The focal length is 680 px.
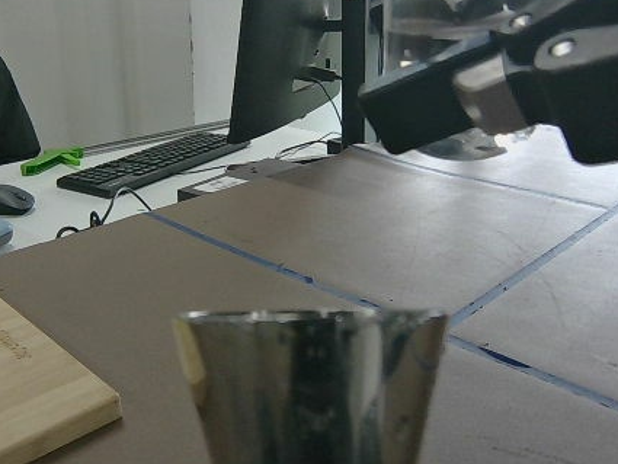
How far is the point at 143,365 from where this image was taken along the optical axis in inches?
19.64

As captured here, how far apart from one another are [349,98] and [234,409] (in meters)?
1.068

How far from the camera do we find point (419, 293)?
0.622 m

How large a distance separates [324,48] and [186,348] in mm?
1103

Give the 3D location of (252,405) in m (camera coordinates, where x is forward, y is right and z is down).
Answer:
(0.135, -0.011, 0.034)

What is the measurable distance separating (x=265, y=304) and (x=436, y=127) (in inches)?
17.20

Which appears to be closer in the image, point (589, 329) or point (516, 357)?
point (516, 357)

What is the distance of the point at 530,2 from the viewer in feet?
0.485

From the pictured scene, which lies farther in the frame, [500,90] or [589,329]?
[589,329]

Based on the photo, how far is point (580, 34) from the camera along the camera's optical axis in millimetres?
138

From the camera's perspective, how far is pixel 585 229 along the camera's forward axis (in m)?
0.784

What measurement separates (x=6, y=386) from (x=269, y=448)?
1.195ft

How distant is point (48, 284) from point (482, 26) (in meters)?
0.553

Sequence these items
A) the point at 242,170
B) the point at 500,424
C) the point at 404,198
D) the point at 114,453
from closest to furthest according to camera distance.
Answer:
1. the point at 114,453
2. the point at 500,424
3. the point at 404,198
4. the point at 242,170

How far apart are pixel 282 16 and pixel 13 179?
637 mm

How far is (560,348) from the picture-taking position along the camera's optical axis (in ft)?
1.774

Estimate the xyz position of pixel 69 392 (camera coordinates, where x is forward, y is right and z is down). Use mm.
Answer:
(436, -156, 104)

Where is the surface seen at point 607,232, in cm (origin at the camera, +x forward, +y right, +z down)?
(77.5, 32.7, -0.1)

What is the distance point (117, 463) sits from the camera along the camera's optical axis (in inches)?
15.79

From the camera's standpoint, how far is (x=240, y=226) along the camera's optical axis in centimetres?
77.1

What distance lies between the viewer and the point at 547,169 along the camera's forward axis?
3.313ft

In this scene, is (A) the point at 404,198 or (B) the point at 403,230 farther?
(A) the point at 404,198

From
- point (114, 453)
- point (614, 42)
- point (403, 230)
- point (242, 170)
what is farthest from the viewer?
point (242, 170)
